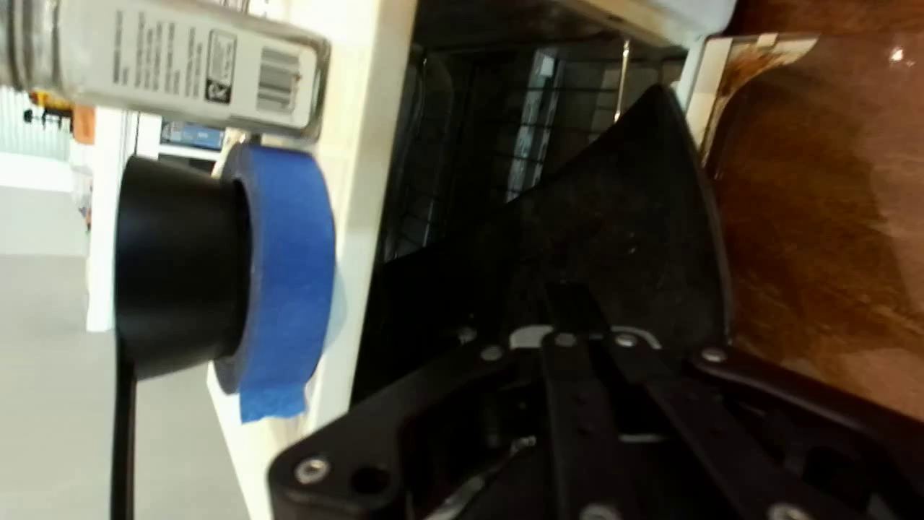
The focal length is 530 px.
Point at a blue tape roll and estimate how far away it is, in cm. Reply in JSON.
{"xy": [268, 370], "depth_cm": 19.5}
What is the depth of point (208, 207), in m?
0.20
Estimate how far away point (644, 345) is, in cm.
12.6
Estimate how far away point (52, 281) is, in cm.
200.8
